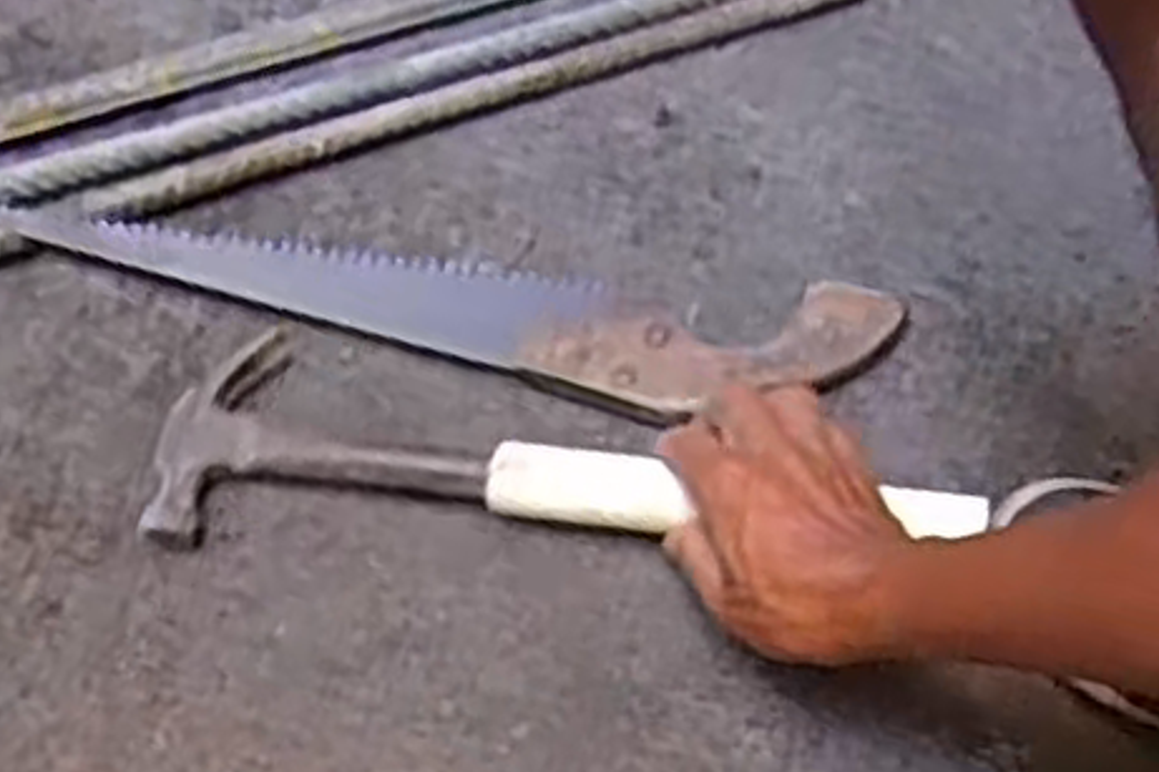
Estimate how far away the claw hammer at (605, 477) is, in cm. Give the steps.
Edge pixels: (140, 515), (989, 504)
True size across the view ≈ 37.3 cm
Size in the image = sqrt((989 - 140)^2 + (515 - 504)^2) = 849 px
Focal length ≈ 1640 px
Distance = focal length * true size / size in the image = 1640 * 37.3 / 849 = 72.1 cm
